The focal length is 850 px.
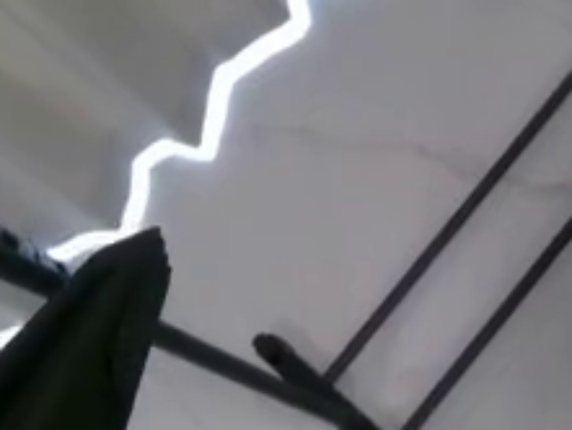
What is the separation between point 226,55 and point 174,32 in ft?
0.331

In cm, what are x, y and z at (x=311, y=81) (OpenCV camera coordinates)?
(4.6, -20.7, 135.7)

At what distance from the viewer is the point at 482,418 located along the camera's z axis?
1.018m

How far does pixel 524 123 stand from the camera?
117.5 cm

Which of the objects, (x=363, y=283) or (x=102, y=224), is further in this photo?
(x=102, y=224)

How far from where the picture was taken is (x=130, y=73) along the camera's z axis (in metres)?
1.303

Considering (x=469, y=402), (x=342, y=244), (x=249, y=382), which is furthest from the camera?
(x=342, y=244)

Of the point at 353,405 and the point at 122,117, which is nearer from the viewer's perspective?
the point at 353,405

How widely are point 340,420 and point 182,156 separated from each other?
1.789 feet

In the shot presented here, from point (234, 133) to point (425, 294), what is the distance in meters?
0.437

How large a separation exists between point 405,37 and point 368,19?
0.245ft

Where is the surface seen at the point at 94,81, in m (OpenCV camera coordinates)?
(-0.268, -0.188, 1.284)

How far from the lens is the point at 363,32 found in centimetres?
135.4

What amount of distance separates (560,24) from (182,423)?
792 mm

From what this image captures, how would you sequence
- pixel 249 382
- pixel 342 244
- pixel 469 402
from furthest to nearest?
1. pixel 342 244
2. pixel 469 402
3. pixel 249 382

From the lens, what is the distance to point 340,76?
1.341 metres

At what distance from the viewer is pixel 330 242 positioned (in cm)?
122.9

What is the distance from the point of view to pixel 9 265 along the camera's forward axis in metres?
0.613

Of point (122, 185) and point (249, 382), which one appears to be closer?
point (249, 382)

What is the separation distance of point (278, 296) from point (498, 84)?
44.5 centimetres

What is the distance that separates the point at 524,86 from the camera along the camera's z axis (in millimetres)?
1198

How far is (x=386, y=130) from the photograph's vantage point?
1266 mm

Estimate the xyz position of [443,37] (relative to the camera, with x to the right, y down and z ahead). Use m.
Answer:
(0.244, -0.269, 1.289)
